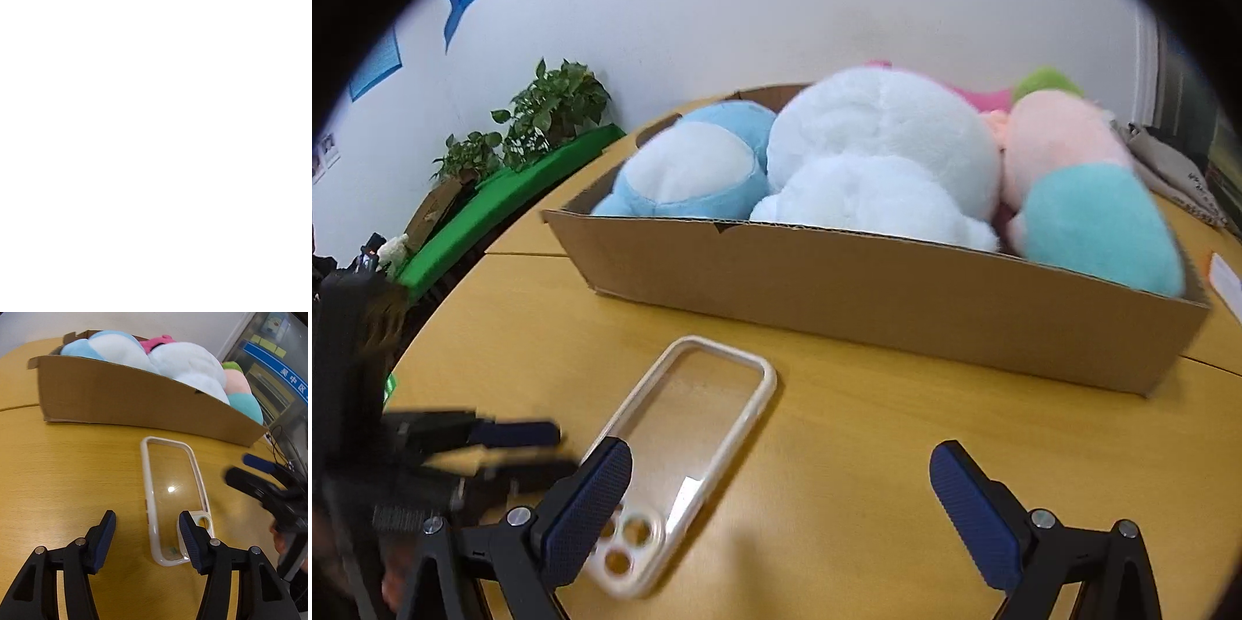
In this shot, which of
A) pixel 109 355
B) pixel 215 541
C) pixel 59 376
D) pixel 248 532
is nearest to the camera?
pixel 215 541

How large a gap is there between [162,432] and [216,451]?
10.9 centimetres

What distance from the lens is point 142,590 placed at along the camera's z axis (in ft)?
0.294

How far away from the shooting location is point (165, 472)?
16.9 cm

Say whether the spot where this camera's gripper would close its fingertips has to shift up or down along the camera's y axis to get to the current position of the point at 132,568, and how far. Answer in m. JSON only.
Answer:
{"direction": "down", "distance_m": 0.044}

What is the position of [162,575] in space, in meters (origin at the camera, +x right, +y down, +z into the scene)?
(0.009, 0.097, 0.103)

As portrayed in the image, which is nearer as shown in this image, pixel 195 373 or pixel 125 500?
pixel 125 500

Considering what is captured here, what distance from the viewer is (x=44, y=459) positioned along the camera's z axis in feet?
0.389

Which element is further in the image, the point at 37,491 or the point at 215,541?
the point at 37,491

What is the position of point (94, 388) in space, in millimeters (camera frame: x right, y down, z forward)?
(-57, -76, 118)

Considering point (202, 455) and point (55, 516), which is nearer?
point (55, 516)

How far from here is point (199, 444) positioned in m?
0.229

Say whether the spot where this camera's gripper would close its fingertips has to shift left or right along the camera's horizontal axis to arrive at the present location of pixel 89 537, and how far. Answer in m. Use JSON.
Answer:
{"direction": "left", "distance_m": 0.036}

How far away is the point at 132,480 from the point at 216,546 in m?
0.102

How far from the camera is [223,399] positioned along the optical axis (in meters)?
0.199

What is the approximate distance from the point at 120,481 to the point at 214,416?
6.26 inches

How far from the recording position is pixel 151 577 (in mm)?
99

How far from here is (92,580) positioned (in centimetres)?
8.1

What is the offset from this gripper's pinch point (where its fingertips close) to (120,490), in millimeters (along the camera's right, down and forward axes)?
(-26, -19, 7)

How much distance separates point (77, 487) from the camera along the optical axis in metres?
0.119

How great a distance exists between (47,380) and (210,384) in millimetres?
215

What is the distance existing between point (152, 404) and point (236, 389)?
0.760 ft

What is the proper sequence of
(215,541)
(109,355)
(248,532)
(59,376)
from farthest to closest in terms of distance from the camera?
1. (248,532)
2. (109,355)
3. (59,376)
4. (215,541)

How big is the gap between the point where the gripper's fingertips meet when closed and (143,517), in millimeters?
7

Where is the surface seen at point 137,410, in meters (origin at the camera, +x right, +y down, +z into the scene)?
(-0.019, -0.065, 0.160)

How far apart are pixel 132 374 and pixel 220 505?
0.604ft

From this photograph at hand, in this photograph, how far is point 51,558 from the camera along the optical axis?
5.5 cm
